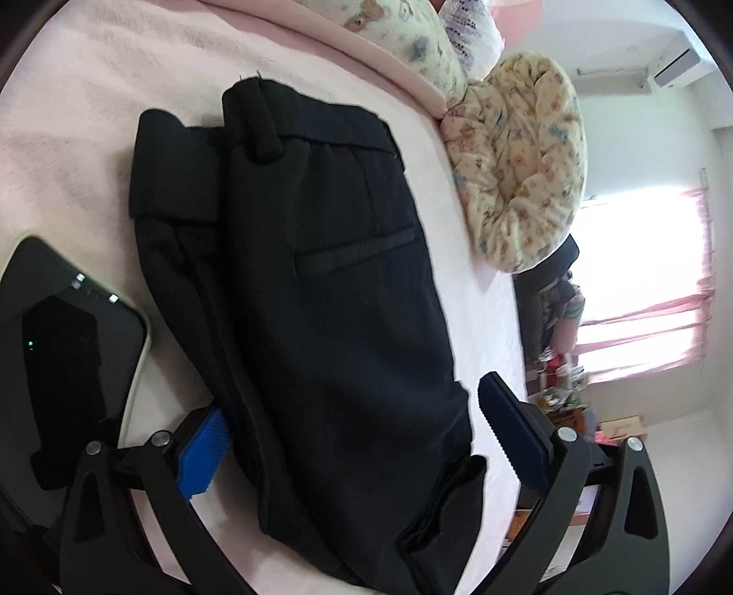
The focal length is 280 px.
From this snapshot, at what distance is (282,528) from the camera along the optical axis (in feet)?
0.323

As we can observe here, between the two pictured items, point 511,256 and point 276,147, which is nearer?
point 276,147

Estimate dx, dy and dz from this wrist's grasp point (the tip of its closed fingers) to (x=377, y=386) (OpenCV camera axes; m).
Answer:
(0.007, 0.013, 0.019)

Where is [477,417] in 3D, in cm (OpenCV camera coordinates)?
(21.4, 22.6, 47.4)

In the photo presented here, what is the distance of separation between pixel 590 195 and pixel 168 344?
8.549 ft

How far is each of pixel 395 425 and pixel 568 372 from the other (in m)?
2.384

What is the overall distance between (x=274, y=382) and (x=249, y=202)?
2.78 inches

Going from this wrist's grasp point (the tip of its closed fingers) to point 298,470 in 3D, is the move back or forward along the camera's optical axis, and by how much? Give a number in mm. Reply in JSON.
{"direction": "back", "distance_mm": 22}

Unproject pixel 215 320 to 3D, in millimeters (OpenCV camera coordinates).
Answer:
(-56, 8, 94)

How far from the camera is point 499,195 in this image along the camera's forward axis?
53.4 cm

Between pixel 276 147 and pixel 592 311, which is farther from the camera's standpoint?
pixel 592 311

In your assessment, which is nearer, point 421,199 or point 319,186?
point 319,186

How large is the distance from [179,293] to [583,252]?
8.397ft

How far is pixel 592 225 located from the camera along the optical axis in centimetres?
168.9

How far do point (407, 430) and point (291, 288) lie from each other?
0.428 ft

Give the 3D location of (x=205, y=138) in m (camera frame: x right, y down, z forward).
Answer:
(-0.074, -0.074, 0.098)

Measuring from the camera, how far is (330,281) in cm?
13.1

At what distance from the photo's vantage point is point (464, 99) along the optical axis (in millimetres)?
454

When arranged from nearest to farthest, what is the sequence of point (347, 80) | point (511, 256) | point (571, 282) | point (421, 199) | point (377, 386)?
point (377, 386) → point (347, 80) → point (421, 199) → point (511, 256) → point (571, 282)

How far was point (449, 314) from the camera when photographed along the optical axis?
384 mm

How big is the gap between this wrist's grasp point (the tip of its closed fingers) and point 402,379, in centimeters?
5.7

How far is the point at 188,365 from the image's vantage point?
0.101 metres

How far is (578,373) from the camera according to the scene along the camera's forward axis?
6.609 feet

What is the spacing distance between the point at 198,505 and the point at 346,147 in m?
0.205

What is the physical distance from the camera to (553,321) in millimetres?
1510

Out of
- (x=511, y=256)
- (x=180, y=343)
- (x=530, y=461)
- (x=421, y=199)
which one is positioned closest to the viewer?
(x=530, y=461)

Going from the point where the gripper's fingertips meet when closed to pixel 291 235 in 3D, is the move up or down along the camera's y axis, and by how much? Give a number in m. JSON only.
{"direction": "up", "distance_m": 0.062}
